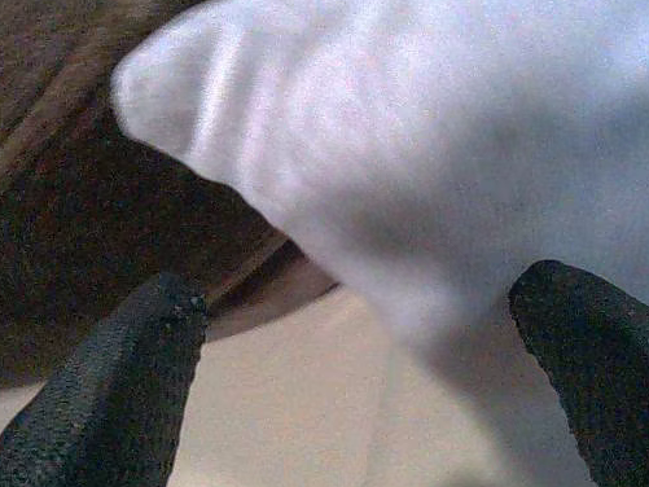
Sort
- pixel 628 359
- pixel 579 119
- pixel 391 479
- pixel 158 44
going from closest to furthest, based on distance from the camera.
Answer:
pixel 628 359, pixel 579 119, pixel 158 44, pixel 391 479

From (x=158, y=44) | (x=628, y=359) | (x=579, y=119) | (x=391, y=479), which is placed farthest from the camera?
(x=391, y=479)

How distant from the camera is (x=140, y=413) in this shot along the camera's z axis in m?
0.07

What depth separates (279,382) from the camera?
0.50 metres

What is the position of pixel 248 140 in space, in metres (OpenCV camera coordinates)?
(-0.018, -0.024, 0.127)

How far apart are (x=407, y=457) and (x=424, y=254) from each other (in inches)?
14.95

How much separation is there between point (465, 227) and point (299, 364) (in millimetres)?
411

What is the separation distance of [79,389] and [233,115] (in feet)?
0.27

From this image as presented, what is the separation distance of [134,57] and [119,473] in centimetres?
9.9

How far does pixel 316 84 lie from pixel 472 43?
3.2cm

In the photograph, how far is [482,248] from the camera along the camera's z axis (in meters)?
0.10

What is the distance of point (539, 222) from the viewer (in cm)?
9.8

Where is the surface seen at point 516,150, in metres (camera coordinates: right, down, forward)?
(0.035, -0.017, 0.095)

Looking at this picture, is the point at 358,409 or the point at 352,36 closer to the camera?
the point at 352,36

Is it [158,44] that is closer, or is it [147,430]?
[147,430]

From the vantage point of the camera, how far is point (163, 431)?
10.6 cm

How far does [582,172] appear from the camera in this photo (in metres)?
0.10

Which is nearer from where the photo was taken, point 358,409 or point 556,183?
point 556,183

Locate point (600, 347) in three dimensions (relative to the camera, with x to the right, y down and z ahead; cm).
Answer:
(4.1, 1.6, 7.7)

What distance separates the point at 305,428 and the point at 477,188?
429mm

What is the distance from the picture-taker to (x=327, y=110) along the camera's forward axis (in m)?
0.11

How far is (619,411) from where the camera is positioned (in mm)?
71

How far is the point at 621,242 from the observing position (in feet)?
0.34
